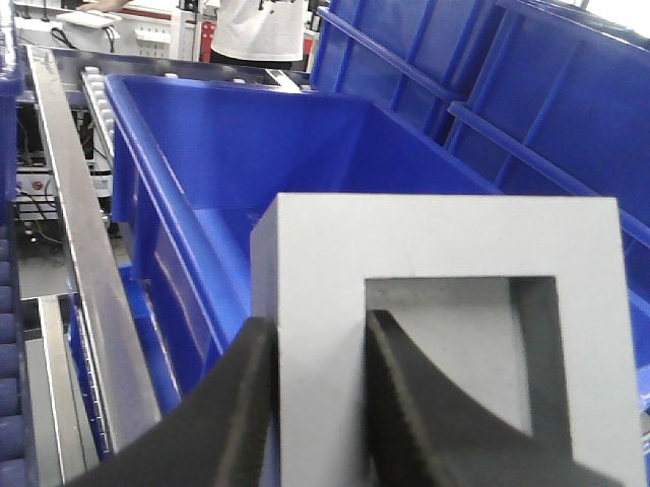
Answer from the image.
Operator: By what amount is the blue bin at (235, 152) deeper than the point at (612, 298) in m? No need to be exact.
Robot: 0.49 m
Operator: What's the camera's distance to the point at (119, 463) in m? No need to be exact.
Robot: 0.06 m
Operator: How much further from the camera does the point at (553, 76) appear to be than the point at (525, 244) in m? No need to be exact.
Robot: 0.51 m
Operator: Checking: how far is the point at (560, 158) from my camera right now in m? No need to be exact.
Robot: 0.64 m
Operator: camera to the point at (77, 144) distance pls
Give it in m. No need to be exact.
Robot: 0.68 m
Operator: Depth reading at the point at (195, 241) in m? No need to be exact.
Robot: 0.33 m
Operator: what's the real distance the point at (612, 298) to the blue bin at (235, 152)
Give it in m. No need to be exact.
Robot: 0.53 m
